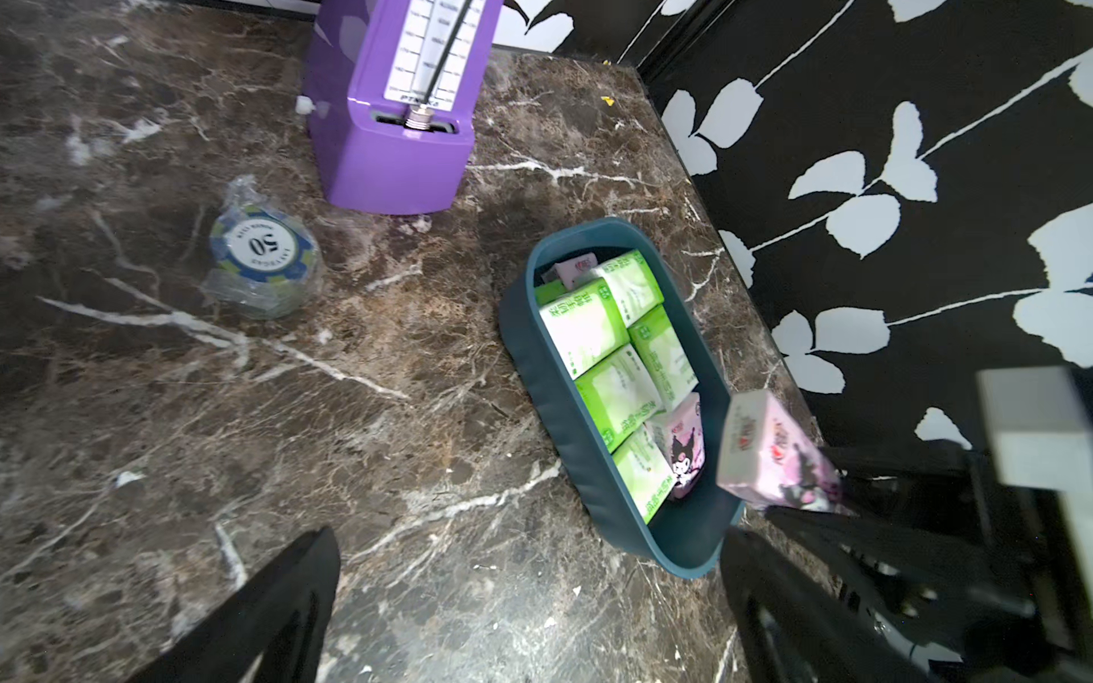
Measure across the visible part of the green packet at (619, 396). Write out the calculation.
Real size ≈ 5.2 cm
Edges: (599, 362), (637, 427)
Apparent size = √((637 - 599)² + (427 - 362)²) = 75 px
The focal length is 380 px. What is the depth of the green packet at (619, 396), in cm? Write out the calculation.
Distance = focal length · real size / apparent size = 380 · 5.2 / 75 = 26.3 cm
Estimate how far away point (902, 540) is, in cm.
16.4
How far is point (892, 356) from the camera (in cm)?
54.5
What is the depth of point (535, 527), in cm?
27.2
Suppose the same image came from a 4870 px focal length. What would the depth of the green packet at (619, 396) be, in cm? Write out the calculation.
Distance = focal length · real size / apparent size = 4870 · 5.2 / 75 = 337.7 cm
